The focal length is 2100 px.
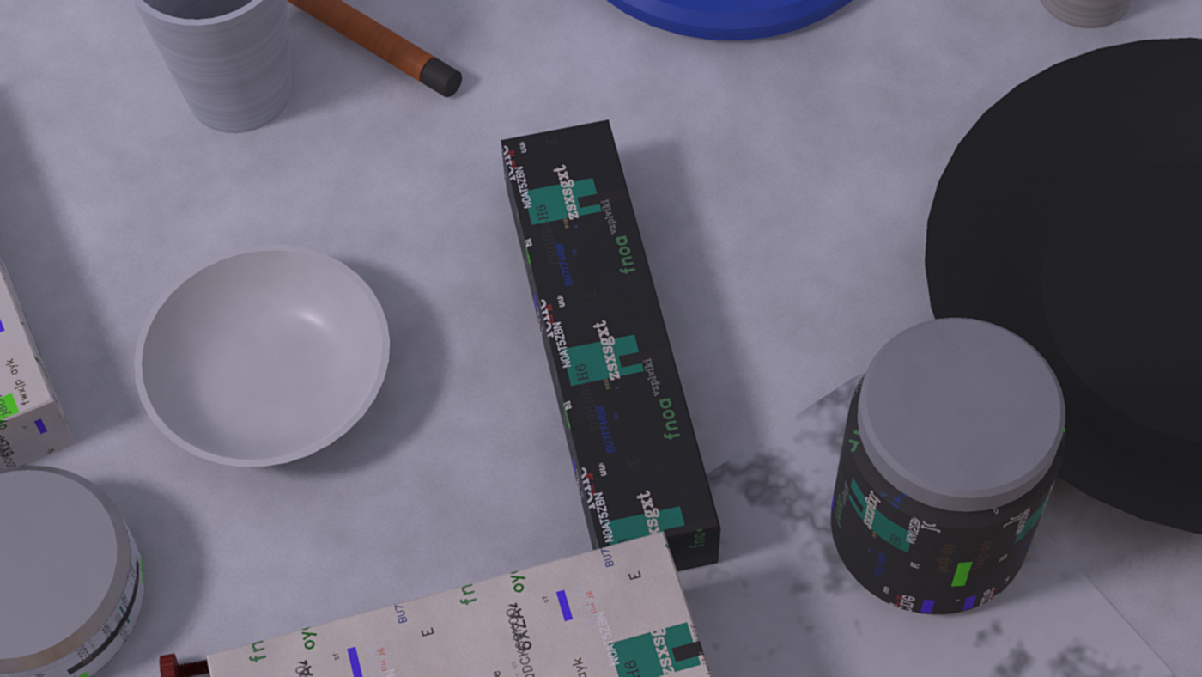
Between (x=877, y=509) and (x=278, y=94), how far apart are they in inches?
13.29

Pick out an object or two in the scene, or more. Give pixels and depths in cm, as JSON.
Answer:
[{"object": "bowl", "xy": [262, 355], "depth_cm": 86.5}, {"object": "bolt", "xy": [181, 670], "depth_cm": 79.2}]

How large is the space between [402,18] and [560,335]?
0.672 ft

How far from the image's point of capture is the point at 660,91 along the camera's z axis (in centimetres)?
93.3

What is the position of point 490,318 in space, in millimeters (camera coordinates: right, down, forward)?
(-46, -8, 877)

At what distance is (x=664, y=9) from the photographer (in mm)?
936

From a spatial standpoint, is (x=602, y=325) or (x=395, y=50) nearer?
(x=602, y=325)

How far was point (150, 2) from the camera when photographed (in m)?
0.885

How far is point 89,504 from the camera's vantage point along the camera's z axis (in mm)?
798

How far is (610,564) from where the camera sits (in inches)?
29.69

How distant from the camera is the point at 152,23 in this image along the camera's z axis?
0.855m

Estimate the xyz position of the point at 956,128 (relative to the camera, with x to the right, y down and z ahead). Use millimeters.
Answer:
(156, -92, 920)

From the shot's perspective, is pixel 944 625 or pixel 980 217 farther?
pixel 980 217

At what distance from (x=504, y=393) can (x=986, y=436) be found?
0.715 feet

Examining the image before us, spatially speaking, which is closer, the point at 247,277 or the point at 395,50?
the point at 247,277

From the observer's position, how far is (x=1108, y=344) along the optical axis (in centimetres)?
86.1

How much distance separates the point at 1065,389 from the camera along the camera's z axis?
0.847m

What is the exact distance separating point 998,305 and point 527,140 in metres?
0.207
